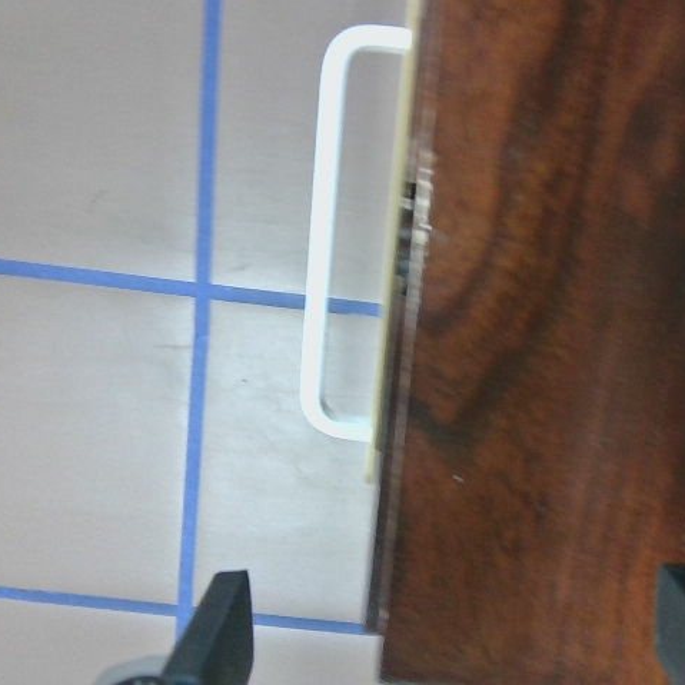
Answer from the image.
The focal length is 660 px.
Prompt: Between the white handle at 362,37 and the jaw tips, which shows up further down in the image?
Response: The jaw tips

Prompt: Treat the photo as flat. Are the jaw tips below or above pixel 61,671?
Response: Above

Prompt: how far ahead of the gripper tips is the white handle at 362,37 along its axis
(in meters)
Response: ~0.270 m

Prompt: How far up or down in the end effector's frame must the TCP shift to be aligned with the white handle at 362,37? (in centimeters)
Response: Up 21.5 cm

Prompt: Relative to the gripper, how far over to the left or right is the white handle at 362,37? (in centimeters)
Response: Left 3.6 cm

